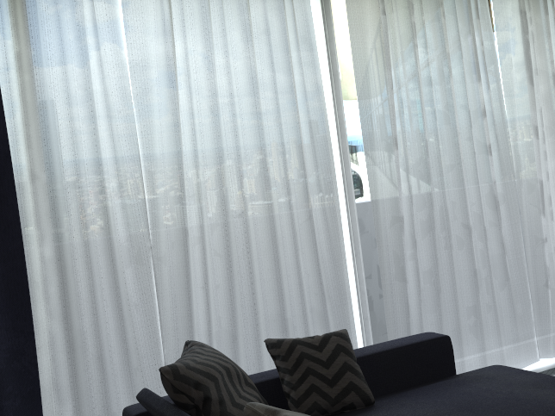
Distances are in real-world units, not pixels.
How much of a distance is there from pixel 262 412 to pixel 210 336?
1.73 m

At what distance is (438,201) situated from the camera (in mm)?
4592

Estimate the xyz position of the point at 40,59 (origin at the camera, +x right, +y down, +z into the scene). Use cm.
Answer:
(-112, -70, 365)

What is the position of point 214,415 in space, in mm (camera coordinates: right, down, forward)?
(-226, 748, 2811)

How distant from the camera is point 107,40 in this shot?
12.6 ft

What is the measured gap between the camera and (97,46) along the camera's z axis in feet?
12.3

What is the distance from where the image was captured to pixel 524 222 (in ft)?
15.9

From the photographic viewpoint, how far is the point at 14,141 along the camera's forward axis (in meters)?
3.61

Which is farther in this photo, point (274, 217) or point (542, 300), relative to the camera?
point (542, 300)

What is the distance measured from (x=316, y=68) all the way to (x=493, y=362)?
213cm

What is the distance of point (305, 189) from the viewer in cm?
421

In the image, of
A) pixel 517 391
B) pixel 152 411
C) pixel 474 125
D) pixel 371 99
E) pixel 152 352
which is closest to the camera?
pixel 152 411

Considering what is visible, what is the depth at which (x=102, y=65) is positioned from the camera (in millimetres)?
3770

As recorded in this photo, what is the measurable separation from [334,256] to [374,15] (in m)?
1.43

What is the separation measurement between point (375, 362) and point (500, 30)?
2.44 metres

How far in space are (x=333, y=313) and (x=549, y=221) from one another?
5.52 feet

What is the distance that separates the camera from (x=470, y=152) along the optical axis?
4698 mm

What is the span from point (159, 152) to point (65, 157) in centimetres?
47

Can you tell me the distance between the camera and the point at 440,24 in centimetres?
459

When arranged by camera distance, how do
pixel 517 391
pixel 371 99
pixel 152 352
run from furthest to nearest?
pixel 371 99 → pixel 152 352 → pixel 517 391

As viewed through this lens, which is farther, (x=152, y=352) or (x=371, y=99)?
(x=371, y=99)

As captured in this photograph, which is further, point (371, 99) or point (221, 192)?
point (371, 99)

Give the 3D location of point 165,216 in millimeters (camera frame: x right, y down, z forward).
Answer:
(-571, 42, 3959)
